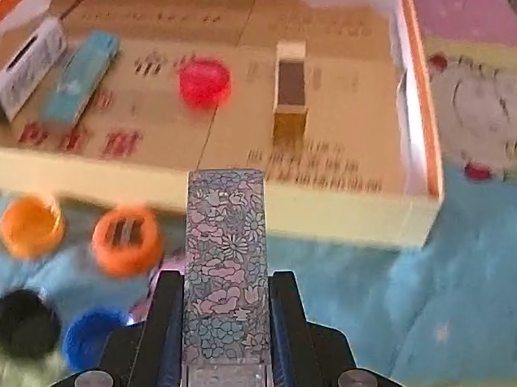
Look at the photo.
### If the only one of the red bottle cap located at x=205, y=81 and the blue bottle cap located at x=87, y=335 left unmoved is the one nearest the lens, is the blue bottle cap located at x=87, y=335 left unmoved? Answer in JSON.
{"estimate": "yes"}

### A robot reported the red bottle cap located at x=205, y=81 as the more distant object compared with the blue bottle cap located at x=87, y=335. Was that report accurate? Answer in JSON.
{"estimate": "yes"}

### If a flashlight at the blue bottle cap located at x=87, y=335 were aimed straight at the red bottle cap located at x=205, y=81, which way across the photo would its beam point, left or right? Answer in JSON.
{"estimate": "right"}

